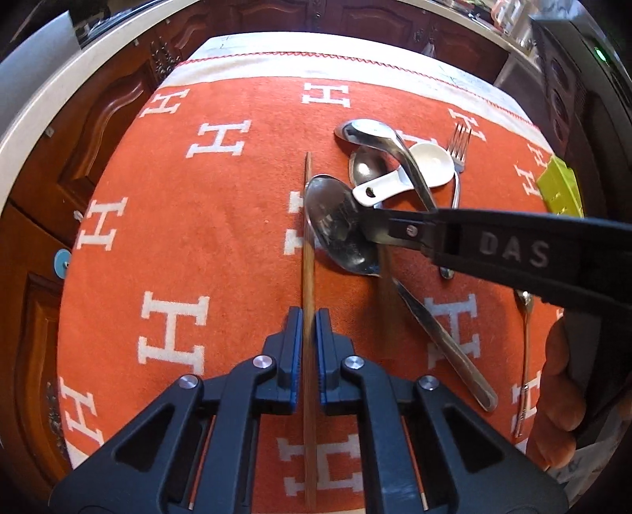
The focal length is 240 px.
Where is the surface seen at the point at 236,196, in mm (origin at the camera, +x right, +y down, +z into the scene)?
(-48, -34, 153)

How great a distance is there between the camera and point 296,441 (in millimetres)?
101

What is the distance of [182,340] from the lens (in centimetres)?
11.7

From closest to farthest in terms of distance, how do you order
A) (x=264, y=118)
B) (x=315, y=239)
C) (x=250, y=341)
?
(x=250, y=341), (x=315, y=239), (x=264, y=118)

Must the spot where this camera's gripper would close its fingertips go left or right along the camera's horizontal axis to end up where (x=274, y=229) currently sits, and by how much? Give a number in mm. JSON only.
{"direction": "left", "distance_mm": 21}

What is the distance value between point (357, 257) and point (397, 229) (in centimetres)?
3.4

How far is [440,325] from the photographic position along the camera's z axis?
13.1 cm

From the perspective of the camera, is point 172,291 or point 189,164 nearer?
point 172,291

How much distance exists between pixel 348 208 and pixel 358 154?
0.215 ft

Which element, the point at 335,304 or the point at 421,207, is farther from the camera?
the point at 421,207

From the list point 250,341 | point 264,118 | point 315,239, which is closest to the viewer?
point 250,341

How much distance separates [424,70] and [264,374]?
0.42m

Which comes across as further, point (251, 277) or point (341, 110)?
point (341, 110)

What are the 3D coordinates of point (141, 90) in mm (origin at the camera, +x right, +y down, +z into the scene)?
(-309, -290, 293)

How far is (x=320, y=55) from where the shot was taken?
24.8cm

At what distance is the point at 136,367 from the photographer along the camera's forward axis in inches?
4.16

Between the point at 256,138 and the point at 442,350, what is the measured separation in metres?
0.20

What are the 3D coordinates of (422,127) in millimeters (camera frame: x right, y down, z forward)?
(112, -119, 200)

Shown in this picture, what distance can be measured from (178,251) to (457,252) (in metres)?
0.15

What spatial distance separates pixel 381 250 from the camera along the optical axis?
0.14 meters

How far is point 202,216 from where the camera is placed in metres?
0.15

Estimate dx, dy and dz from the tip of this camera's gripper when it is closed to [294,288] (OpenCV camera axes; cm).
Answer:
(-0.8, -1.3, 0.3)

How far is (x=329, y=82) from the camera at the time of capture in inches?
8.53

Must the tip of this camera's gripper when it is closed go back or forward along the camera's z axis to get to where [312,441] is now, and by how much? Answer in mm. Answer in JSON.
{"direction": "back", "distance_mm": 30}

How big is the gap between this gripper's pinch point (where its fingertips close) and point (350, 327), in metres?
0.03

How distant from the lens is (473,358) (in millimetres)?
122

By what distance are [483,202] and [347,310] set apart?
0.16m
